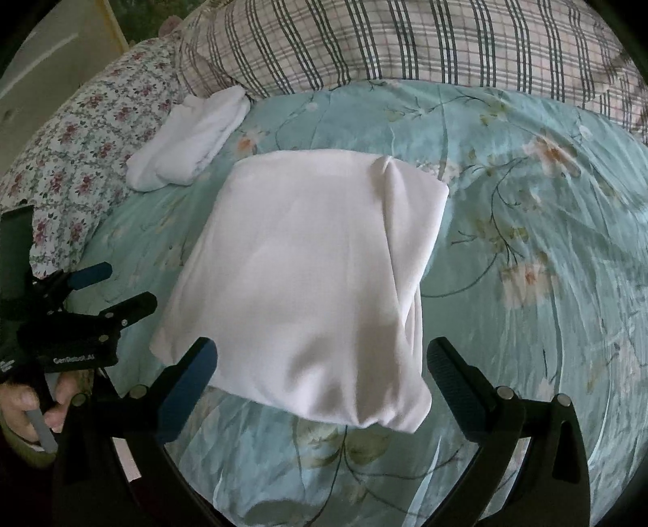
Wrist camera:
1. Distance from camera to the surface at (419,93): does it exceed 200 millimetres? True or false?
true
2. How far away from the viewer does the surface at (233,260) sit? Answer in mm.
213 millimetres
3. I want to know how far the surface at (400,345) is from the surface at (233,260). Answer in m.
0.155 metres
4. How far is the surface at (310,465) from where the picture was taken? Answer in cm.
14.7 centimetres
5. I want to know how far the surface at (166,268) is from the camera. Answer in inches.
13.2 inches
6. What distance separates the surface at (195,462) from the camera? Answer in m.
0.161 metres
